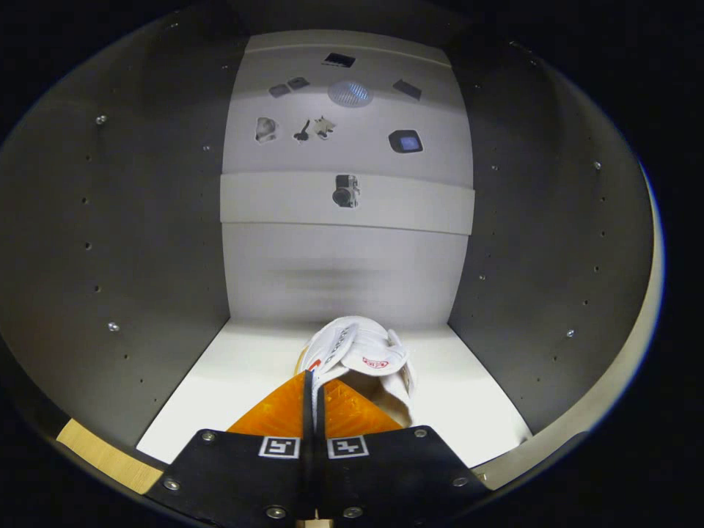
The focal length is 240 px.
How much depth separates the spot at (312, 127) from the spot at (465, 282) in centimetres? It's 6.1 cm farther away.
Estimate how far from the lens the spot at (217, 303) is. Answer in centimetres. Somewhere near 27.5 cm.
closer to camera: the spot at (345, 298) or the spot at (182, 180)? The spot at (182, 180) is in front.
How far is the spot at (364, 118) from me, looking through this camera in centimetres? It's 26.4 cm away.
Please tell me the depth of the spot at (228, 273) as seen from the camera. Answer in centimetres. It's roughly 30.0 cm from the lens.
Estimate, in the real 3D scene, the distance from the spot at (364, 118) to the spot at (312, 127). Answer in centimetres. Somewhere around 7.0 cm.
